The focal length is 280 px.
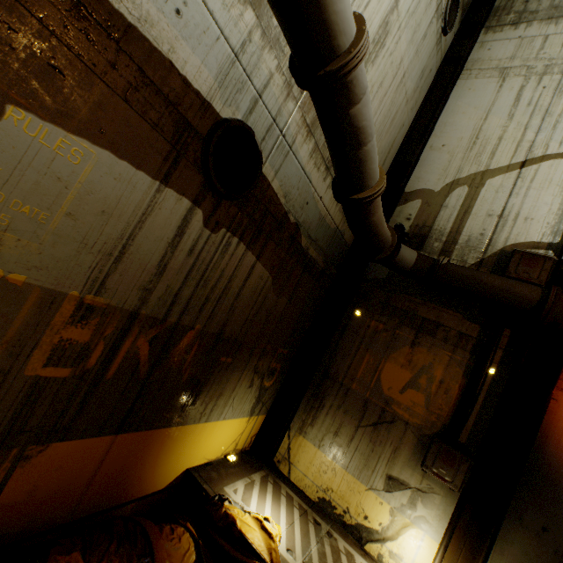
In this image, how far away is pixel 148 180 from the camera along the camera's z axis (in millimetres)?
2498

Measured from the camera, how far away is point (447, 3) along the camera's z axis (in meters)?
5.92

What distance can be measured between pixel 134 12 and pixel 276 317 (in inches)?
158

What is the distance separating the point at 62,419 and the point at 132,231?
73.6 inches

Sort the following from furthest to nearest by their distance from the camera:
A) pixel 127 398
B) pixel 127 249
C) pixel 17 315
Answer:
pixel 127 398 > pixel 127 249 > pixel 17 315

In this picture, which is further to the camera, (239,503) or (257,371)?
(257,371)

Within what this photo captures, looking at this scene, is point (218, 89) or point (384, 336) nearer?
point (218, 89)

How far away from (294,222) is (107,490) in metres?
4.22

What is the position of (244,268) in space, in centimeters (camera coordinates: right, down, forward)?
(-51, -18, 387)

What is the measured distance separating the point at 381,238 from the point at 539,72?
226 inches

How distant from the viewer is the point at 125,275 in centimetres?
263

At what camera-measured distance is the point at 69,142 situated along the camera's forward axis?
1.99m

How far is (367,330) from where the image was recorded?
229 inches

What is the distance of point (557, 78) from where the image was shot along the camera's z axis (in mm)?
5734

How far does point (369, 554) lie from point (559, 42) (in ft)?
34.7

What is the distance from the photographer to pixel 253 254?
3.93m

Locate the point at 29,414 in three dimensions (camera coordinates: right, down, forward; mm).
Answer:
(-2144, 1134, 2395)

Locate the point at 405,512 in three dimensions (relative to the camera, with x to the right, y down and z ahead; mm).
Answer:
(2015, 3765, 4590)

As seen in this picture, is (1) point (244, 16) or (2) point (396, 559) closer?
(1) point (244, 16)

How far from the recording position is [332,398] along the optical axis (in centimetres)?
568

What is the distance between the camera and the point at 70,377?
2557mm

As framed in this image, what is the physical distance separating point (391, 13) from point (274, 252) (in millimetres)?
4303

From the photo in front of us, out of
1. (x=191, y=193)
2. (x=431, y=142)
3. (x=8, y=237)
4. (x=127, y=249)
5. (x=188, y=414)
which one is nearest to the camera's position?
(x=8, y=237)
